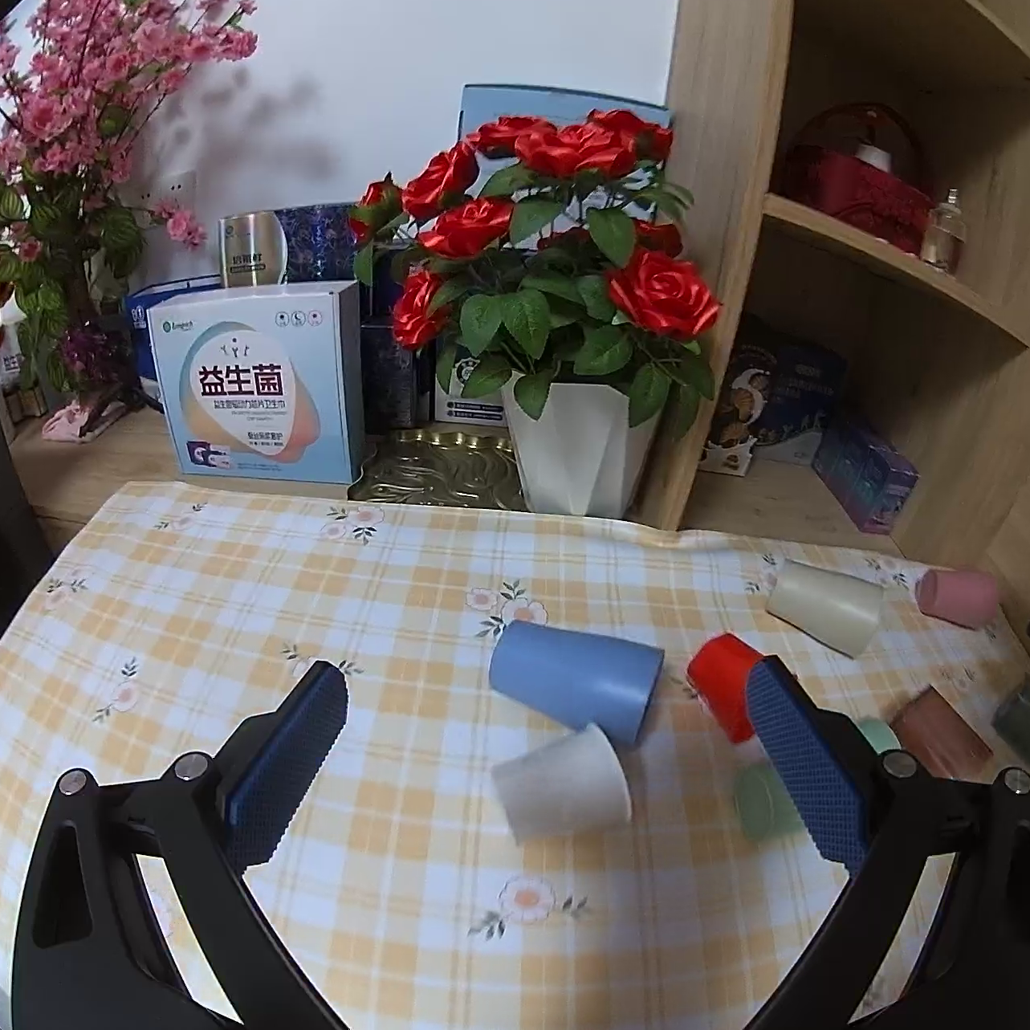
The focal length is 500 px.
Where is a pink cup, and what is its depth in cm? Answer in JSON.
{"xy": [963, 596], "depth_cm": 41.7}
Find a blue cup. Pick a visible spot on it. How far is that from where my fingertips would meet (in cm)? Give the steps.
Where the fingertips would meet: at (542, 648), depth ≈ 13.1 cm
Blue cup: at (576, 676), depth ≈ 28.7 cm
Ahead = object depth - fingertip depth = 28.7 - 13.1 = 15.6 cm
Right of the fingertips ≈ 2.0 cm
Down from the fingertips ≈ 5.9 cm
Total distance = √(ahead² + right² + down²) = √(15.6² + 2.0² + 5.9²) = 16.8 cm
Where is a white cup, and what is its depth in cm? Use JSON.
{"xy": [571, 785], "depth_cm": 23.1}
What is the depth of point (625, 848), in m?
0.248
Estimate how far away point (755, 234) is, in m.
0.314
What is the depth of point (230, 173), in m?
0.533
